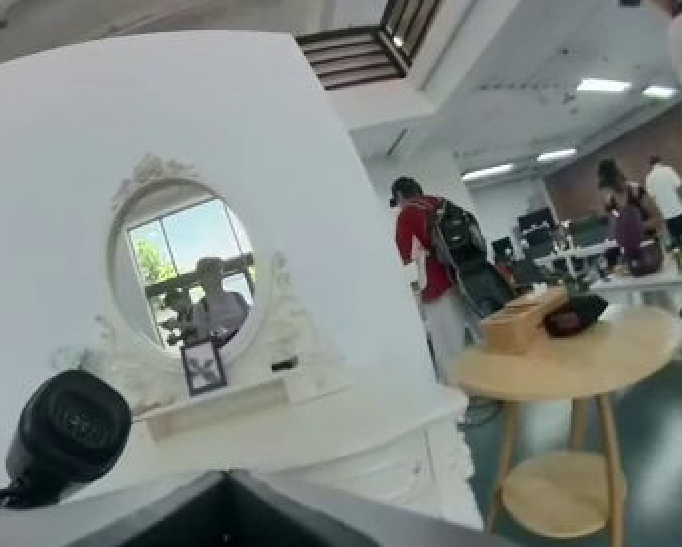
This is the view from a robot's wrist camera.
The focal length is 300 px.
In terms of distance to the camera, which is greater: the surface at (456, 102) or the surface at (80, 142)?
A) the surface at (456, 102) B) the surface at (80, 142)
A)
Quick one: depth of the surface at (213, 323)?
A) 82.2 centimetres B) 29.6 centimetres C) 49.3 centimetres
A)
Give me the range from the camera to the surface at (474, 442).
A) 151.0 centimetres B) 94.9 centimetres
A)
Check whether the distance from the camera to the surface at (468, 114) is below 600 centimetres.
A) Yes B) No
A)
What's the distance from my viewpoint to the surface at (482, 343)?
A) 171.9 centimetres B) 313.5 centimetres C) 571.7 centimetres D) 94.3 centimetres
D)
